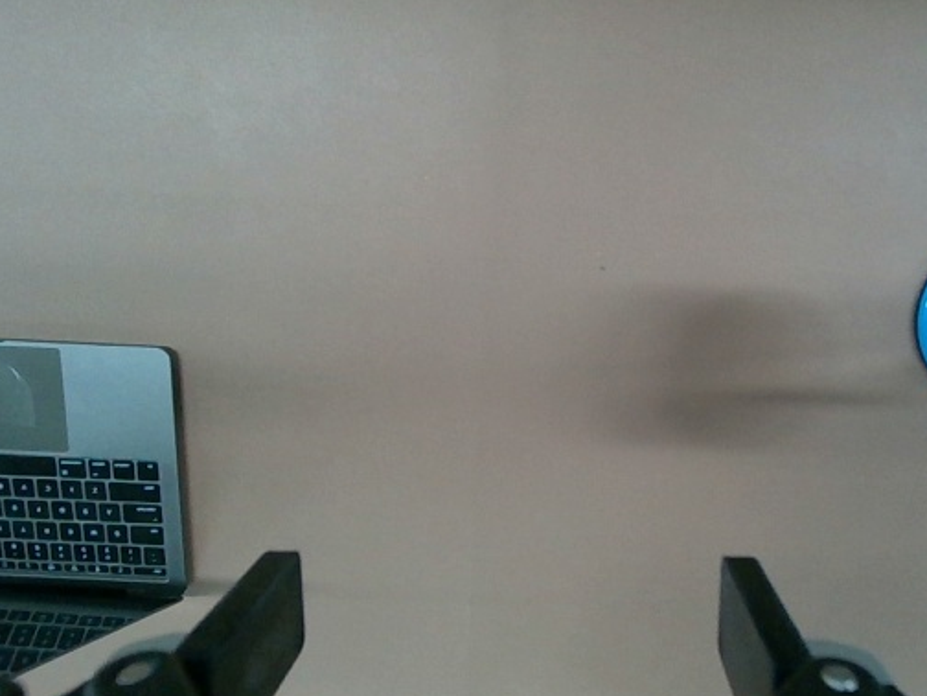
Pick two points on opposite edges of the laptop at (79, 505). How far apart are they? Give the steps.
True size ≈ 22.0 cm
Edges: (79, 343), (79, 645)
Size in the image = 645 - 343 = 302 px
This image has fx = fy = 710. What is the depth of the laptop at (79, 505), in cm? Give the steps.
Distance from the camera = focal length × true size / size in the image = 710 × 22.0 / 302 = 51.7 cm
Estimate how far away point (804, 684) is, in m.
0.103
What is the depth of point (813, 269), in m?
0.534
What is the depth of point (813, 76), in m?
0.508
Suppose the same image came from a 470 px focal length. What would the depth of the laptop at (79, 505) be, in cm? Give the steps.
Distance from the camera = focal length × true size / size in the image = 470 × 22.0 / 302 = 34.2 cm
